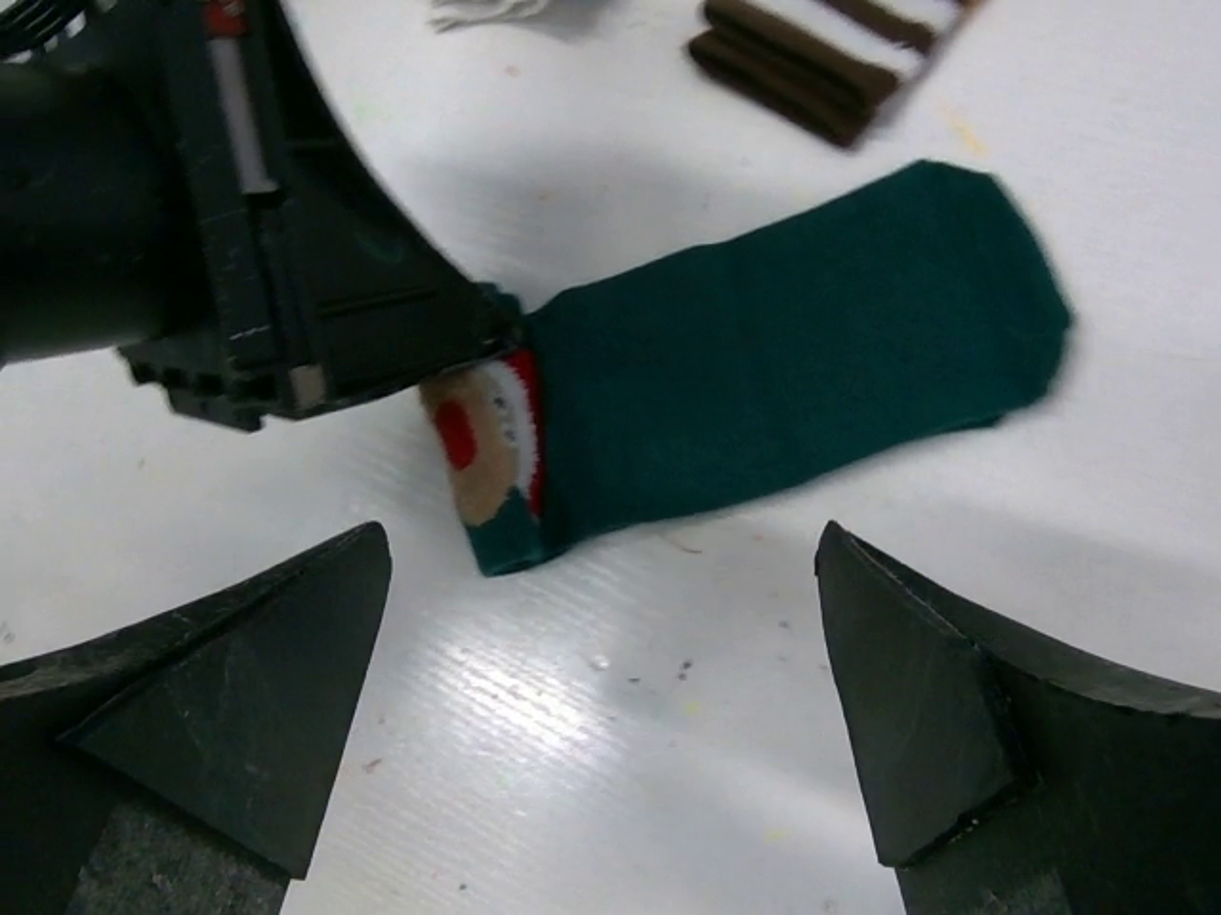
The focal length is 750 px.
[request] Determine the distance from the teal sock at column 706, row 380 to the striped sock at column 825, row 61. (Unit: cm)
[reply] 11.0cm
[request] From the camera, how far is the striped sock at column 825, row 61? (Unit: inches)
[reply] 9.5in
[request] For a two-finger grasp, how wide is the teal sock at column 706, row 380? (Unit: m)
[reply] 0.085m
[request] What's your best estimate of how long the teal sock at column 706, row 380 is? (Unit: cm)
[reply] 19.3cm
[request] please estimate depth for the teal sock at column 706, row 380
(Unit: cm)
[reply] 23.9cm
